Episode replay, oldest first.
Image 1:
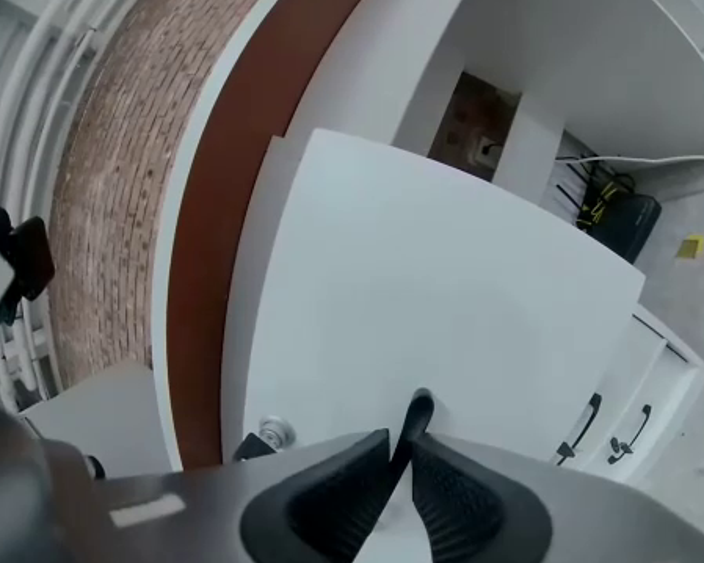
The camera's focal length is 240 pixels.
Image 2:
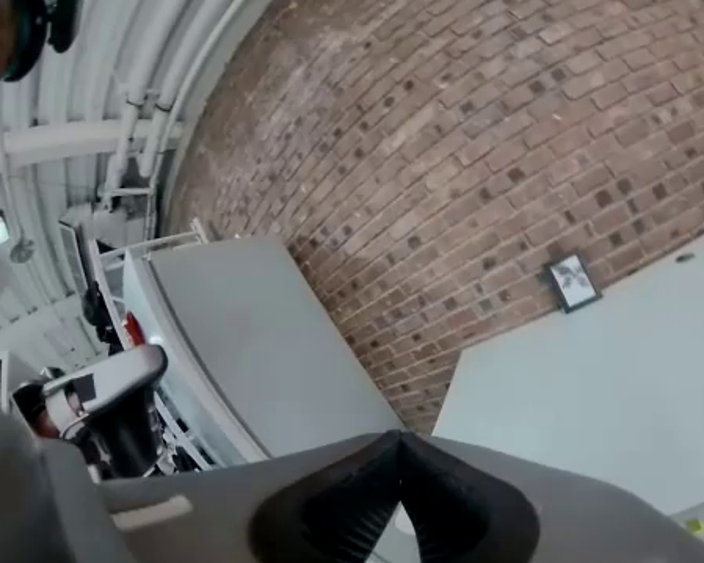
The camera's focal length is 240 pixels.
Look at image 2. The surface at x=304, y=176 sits 89.5 centimetres from the camera.
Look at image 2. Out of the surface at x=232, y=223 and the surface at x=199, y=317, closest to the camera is the surface at x=199, y=317.
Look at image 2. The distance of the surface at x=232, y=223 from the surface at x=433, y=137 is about 103.6 centimetres.
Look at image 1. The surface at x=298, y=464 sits 6.5 centimetres from the camera.
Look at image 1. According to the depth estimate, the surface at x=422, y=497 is 7.6 centimetres from the camera.
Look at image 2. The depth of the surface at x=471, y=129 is 55.6 centimetres.
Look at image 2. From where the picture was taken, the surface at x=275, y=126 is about 92.1 centimetres away.
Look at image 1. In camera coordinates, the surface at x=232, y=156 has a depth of 14.8 centimetres.
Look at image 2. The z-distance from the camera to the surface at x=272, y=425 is 54.4 centimetres.
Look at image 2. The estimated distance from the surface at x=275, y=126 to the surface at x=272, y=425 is 107.6 centimetres.
